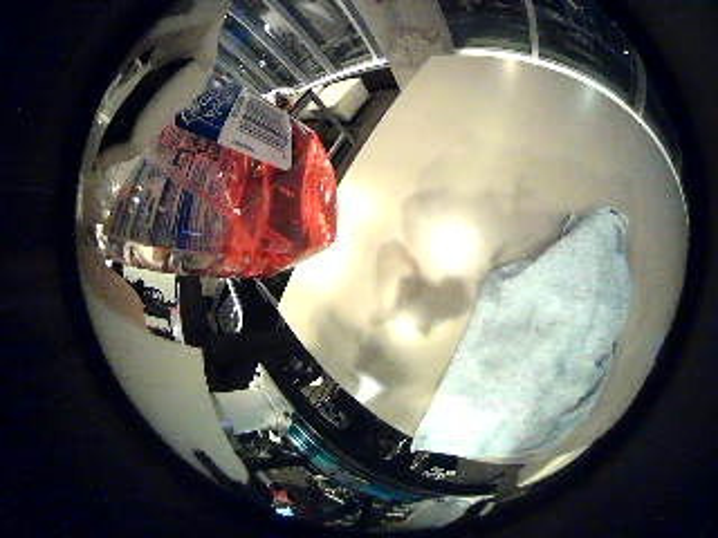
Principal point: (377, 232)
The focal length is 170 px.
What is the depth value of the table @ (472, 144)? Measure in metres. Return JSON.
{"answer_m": 0.281}
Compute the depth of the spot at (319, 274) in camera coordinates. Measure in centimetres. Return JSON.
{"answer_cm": 32.3}
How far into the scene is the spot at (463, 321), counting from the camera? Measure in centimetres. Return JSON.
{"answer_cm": 19.4}
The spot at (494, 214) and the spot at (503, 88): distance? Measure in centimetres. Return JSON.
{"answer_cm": 36.5}
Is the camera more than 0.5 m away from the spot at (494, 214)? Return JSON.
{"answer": false}
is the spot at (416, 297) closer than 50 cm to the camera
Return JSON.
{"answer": true}
